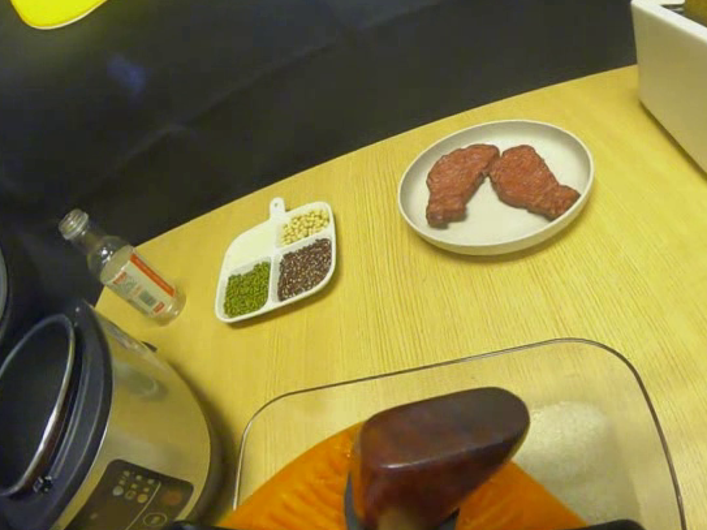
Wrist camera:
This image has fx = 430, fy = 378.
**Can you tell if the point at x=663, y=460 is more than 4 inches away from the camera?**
yes

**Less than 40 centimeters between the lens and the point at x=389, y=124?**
no

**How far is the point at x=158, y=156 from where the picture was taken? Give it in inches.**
24.4 inches

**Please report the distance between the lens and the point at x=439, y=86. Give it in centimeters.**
57.2 centimeters

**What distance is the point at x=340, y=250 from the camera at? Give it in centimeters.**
45.8 centimeters

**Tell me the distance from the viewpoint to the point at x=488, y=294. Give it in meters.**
0.334 meters

